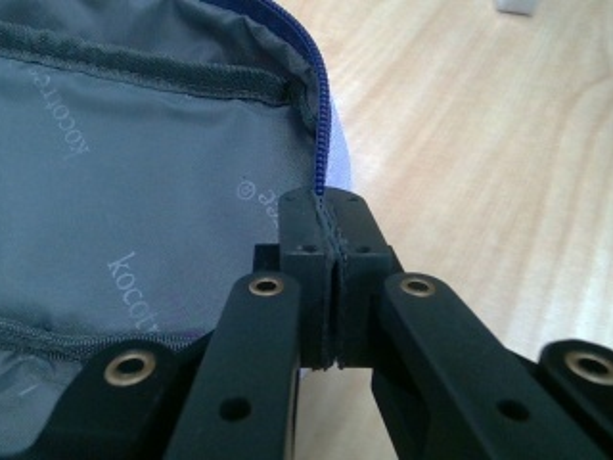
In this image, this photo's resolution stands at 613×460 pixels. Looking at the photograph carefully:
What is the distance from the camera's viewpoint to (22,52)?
6.29 inches

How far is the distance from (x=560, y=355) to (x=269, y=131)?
0.402ft

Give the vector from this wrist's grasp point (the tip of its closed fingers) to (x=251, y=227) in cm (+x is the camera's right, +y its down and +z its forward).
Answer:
(-2.4, -0.3, 2.3)

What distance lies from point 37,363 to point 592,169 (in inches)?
8.13

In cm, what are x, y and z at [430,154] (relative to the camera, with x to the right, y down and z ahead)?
(4.8, -3.0, 16.5)

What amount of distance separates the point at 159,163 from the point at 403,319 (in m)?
0.11

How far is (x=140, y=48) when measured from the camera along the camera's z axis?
0.17 metres

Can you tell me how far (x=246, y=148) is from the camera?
15.3 centimetres

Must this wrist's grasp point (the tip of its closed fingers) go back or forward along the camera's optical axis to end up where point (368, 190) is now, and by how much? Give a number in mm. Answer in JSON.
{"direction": "forward", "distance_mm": 42}

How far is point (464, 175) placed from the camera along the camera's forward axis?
0.16m

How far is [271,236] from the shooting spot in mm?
133

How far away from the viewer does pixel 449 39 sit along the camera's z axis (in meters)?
0.19

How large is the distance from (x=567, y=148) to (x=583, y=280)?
0.192 ft

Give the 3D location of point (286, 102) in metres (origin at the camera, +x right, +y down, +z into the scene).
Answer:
(-0.008, -0.051, 0.165)

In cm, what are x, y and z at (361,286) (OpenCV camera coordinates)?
(1.1, 1.1, 8.4)

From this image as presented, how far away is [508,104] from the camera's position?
181 mm

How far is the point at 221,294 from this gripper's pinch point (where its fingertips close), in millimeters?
36

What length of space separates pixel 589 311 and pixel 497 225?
0.04m

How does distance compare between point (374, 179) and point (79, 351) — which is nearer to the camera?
point (79, 351)

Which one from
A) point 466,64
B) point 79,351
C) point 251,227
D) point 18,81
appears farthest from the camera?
point 466,64

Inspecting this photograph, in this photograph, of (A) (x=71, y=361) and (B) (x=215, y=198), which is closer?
(A) (x=71, y=361)

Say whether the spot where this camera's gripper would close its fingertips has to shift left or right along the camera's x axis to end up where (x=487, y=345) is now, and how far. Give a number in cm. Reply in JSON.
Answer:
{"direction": "right", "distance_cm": 2.1}

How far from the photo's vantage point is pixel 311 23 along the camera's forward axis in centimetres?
18.6

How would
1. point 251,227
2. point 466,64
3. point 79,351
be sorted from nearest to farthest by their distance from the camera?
point 79,351, point 251,227, point 466,64

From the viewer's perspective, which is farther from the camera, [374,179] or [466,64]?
[466,64]

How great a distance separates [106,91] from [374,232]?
127mm

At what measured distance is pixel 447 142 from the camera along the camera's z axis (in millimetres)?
168
